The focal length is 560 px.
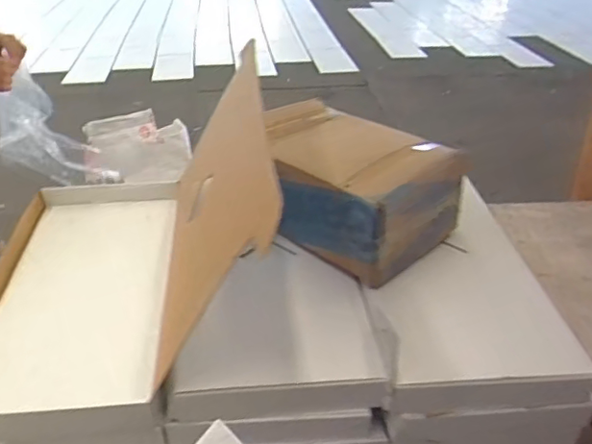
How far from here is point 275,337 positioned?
37.08 inches

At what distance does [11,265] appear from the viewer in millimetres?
1126

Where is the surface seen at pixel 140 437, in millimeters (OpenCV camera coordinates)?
(-234, 326, 852)

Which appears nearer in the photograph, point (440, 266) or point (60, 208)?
point (440, 266)

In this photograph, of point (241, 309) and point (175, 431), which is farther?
point (241, 309)

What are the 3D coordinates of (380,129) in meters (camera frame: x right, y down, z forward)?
(0.157, -0.173, 1.055)

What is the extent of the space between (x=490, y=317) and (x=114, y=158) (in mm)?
1542

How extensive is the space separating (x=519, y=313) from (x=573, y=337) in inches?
3.67

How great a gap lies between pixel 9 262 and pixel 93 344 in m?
0.315

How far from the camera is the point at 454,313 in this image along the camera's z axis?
41.60 inches

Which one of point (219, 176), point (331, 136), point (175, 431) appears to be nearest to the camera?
point (175, 431)

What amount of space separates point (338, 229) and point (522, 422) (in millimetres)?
428

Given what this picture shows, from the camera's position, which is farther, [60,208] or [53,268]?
[60,208]

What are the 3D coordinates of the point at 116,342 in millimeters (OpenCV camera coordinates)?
(-302, 204, 953)

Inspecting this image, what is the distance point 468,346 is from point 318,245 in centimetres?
32.9

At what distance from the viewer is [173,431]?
848 mm

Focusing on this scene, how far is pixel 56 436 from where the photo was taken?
0.857 metres

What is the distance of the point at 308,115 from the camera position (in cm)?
119.6

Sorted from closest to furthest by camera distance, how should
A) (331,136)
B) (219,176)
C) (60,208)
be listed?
(219,176), (331,136), (60,208)

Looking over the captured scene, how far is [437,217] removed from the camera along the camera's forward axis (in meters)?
1.029

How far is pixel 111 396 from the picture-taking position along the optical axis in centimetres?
84.1

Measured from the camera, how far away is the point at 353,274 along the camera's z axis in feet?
3.439

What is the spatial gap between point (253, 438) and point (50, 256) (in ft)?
1.876
